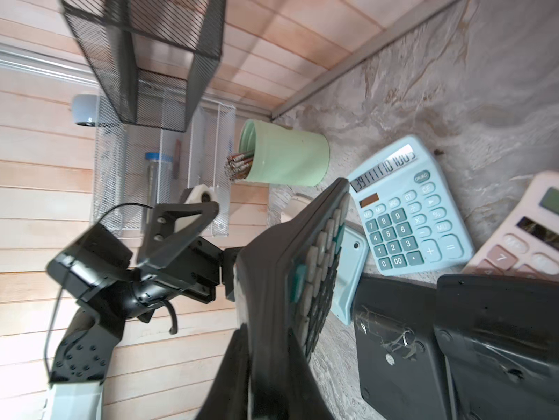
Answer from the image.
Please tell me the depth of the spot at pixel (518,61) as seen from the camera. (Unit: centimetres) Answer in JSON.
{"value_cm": 22.9}
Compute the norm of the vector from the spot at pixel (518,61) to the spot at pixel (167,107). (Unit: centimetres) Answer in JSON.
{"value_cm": 54.7}
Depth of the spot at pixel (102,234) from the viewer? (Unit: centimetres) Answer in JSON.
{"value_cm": 26.3}
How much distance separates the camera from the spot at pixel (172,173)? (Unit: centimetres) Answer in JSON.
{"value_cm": 58.5}
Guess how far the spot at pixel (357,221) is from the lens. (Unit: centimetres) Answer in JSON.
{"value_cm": 38.9}
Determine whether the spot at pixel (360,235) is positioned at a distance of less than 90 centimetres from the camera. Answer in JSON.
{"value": true}
